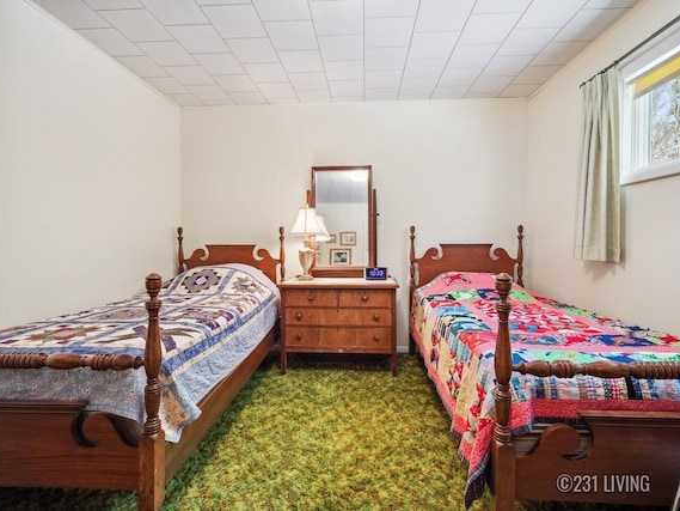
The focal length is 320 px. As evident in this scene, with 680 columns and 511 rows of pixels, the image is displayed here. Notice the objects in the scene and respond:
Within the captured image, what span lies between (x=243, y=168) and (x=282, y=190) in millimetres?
458

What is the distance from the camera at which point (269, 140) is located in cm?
322

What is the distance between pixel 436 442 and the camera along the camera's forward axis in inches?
67.2

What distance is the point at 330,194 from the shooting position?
3.15 m

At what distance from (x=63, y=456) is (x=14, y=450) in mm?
169

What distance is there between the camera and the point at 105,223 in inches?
94.4

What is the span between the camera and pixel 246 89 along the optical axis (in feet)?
9.52

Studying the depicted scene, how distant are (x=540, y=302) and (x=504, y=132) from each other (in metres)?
1.65

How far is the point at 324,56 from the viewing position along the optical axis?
2405 millimetres

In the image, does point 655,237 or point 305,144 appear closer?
point 655,237

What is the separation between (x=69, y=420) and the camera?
3.70 feet

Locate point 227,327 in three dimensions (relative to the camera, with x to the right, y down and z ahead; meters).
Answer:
(-0.65, 0.42, 1.90)

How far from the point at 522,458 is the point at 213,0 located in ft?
8.61

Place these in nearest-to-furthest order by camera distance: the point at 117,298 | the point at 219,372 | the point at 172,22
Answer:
the point at 219,372
the point at 172,22
the point at 117,298

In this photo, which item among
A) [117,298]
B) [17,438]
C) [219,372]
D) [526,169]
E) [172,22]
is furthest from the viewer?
[526,169]

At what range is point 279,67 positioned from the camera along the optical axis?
2.56m

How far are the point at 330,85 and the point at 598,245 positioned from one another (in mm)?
2380

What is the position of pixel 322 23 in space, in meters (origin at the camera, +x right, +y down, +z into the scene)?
(-0.11, -1.46, 2.04)

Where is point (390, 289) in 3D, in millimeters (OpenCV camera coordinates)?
(403, 266, 2568)

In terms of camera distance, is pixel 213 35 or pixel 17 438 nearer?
pixel 17 438

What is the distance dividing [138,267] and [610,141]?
11.8ft

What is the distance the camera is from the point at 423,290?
2893mm
